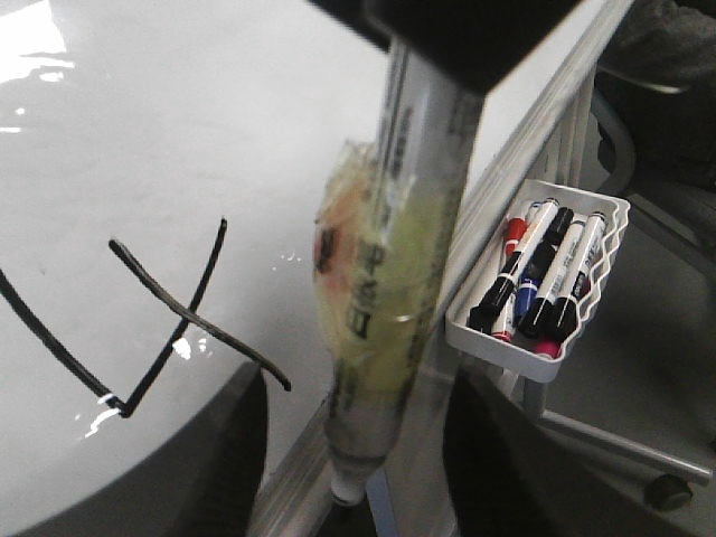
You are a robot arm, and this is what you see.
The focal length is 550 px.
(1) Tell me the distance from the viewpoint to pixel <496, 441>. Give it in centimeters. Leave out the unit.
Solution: 8.4
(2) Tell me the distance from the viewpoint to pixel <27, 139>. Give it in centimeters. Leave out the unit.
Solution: 16.0
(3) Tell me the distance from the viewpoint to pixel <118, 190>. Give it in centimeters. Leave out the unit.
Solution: 17.1
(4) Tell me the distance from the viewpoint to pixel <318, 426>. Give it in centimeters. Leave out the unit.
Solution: 18.5
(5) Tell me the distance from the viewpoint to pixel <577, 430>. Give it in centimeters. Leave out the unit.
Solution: 102.9
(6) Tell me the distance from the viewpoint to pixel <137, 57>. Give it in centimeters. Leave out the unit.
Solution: 18.8
